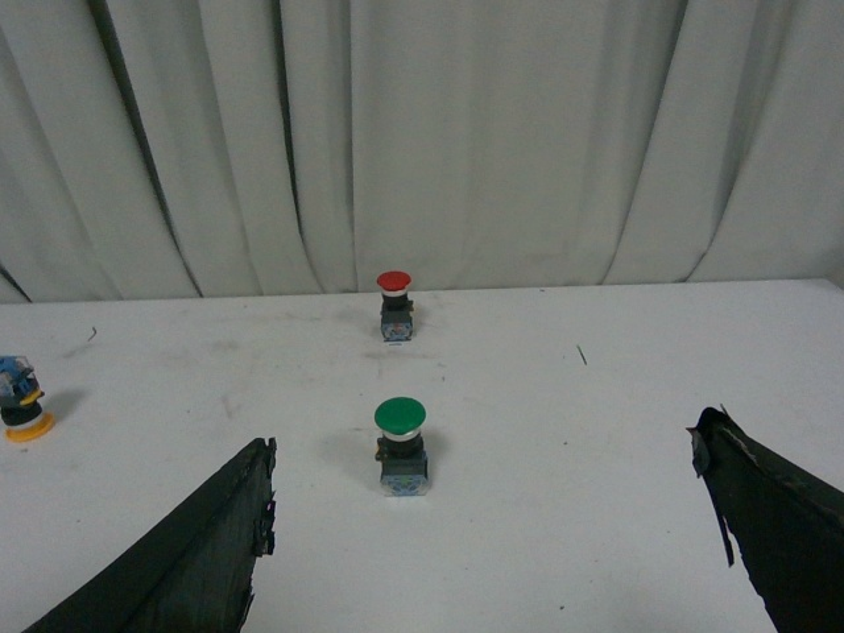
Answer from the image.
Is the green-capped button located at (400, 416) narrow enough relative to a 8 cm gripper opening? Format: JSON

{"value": true}

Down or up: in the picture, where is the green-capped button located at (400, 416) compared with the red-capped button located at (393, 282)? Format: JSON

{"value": "down"}

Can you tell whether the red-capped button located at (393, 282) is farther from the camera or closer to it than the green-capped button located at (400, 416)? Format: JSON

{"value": "farther"}

